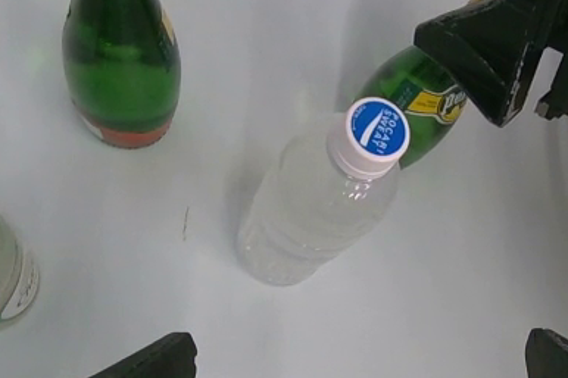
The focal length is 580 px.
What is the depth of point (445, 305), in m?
0.469
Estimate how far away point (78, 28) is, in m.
0.292
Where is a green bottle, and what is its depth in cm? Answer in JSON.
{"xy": [119, 44], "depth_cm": 29.6}
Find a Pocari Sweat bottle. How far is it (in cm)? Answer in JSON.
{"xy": [328, 189], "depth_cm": 26.6}
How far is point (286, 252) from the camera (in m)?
0.338
